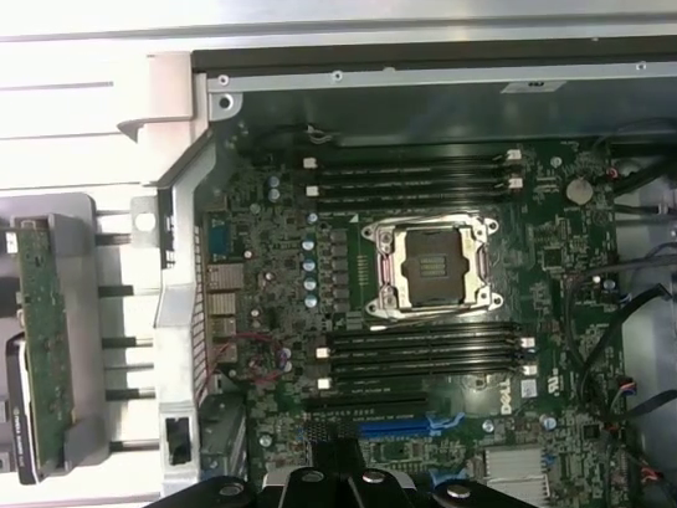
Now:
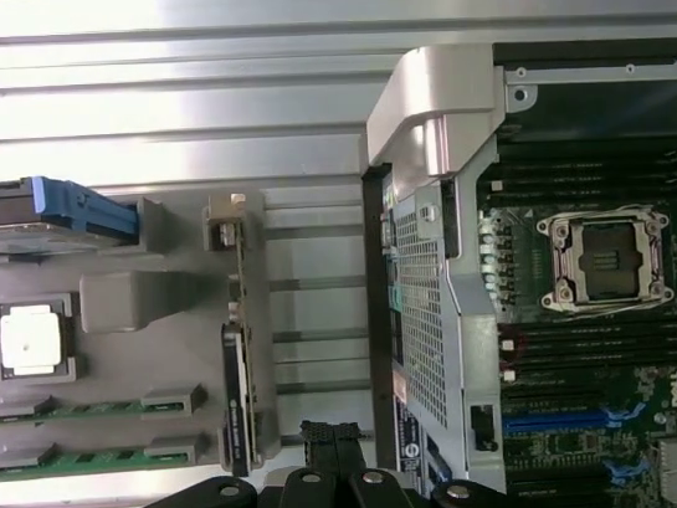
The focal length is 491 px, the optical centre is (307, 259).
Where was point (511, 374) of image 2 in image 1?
[326, 382]
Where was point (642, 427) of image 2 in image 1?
[470, 435]
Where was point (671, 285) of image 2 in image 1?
[500, 291]
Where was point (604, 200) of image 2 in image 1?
[433, 205]
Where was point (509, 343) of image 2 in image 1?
[323, 351]
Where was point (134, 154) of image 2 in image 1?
out of view
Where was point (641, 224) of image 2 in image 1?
[468, 229]
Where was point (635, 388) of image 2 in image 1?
[463, 395]
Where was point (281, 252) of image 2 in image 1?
[110, 258]
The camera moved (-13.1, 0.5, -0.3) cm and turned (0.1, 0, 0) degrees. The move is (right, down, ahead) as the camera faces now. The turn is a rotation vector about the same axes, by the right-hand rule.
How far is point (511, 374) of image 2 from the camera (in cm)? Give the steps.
In image 1: (326, 382)
Lens distortion: small
Corrected for the turn = (326, 382) rotated by (-0.1, 0, 0) degrees = (326, 383)
Parallax in x = 326 - 511 = -185 px
Pixels from centre = 326 - 307 = 19 px
Depth = (focal length * move right - pixels from centre * move ahead) / parallax = (491 * (-13.1) - 19 * (-0.3)) / (-185) = (-6432.1 - (-5.7)) / (-185) = -6426.4 / (-185) = 34.7 cm
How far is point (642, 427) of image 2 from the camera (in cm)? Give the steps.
In image 1: (470, 435)
Lens distortion: small
Corrected for the turn = (470, 435) rotated by (-0.1, 0, 0) degrees = (470, 436)
Parallax in x = 470 - 642 = -172 px
Pixels from centre = 470 - 307 = 163 px
Depth = (focal length * move right - pixels from centre * move ahead) / parallax = (491 * (-13.1) - 163 * (-0.3)) / (-172) = (-6432.1 - (-48.9)) / (-172) = -6383.2 / (-172) = 37.1 cm
